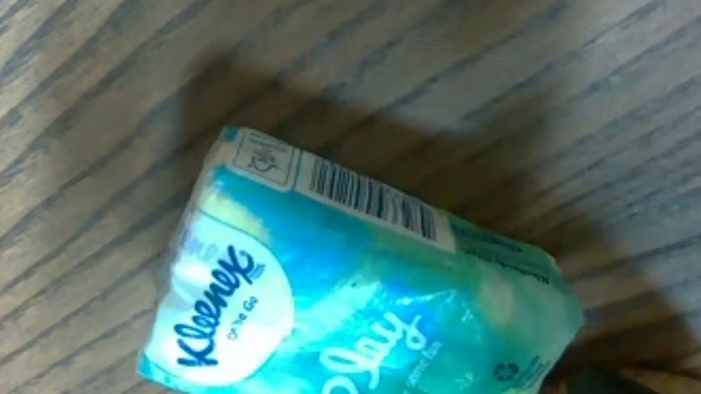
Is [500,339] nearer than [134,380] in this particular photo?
Yes

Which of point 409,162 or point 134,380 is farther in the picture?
point 134,380

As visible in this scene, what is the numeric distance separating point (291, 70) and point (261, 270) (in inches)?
1.60

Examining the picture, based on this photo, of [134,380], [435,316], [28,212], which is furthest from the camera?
[134,380]

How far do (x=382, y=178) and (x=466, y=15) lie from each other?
37mm

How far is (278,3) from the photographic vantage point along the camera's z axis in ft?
0.43

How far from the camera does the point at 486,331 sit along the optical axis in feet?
0.44

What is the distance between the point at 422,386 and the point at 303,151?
0.166 feet

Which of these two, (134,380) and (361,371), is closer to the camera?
(361,371)

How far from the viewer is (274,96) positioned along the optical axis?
141 mm

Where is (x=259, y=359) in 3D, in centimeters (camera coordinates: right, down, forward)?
(-1.8, 3.2, 13.6)

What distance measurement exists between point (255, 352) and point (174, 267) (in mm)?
23

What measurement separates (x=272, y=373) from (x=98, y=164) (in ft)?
0.19

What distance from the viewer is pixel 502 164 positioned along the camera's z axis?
0.483 ft

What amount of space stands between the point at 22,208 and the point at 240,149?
0.06m

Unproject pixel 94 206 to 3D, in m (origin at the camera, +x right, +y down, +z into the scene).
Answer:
(-0.059, 0.002, 0.152)

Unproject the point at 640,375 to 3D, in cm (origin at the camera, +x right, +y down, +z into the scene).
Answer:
(6.3, 3.9, 16.8)

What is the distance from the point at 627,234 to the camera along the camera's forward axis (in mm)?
154

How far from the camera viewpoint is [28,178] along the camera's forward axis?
0.15 meters

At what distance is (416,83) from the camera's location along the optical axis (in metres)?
0.14

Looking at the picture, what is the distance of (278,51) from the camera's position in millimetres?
136

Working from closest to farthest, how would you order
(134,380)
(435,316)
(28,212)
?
(435,316)
(28,212)
(134,380)

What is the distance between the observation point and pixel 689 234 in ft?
0.51
